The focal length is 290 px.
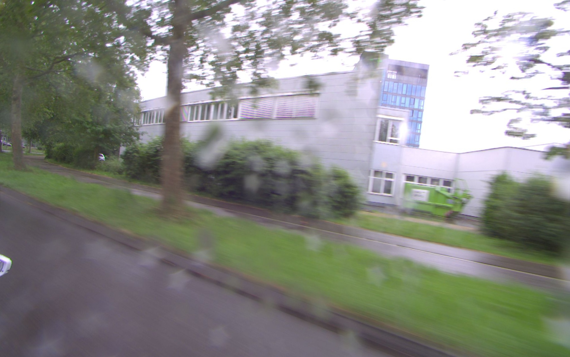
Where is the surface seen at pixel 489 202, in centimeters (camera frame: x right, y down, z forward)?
(899, 67, 1296)

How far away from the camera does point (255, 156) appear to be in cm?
1553

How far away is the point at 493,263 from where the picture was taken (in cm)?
803

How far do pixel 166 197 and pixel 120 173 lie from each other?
21454mm

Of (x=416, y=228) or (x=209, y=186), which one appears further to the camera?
(x=209, y=186)

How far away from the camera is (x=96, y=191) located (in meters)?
12.9

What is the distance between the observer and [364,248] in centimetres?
707

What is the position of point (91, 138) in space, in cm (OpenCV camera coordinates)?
(-2133, -505, 3214)

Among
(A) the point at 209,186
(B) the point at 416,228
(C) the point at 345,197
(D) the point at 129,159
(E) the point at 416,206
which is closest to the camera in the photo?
(B) the point at 416,228

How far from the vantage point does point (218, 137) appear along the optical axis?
29717 millimetres

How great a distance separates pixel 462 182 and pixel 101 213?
28888 mm

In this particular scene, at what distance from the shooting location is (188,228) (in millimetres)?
7530

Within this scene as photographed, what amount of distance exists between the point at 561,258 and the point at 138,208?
13.2m

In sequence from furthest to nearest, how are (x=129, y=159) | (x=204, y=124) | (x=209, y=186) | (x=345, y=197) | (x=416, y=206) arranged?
(x=204, y=124) > (x=416, y=206) > (x=129, y=159) > (x=209, y=186) > (x=345, y=197)

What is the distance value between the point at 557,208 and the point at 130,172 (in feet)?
83.5

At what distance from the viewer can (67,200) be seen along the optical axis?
29.2ft

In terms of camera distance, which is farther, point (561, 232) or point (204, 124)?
point (204, 124)

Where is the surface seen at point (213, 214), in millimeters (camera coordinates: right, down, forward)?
(-2501, 921, 9991)

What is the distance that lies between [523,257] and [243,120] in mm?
23178

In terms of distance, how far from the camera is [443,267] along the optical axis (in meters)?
7.03

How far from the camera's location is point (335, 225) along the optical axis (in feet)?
38.4

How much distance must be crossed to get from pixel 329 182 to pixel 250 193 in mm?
4110

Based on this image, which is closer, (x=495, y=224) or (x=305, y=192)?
(x=495, y=224)
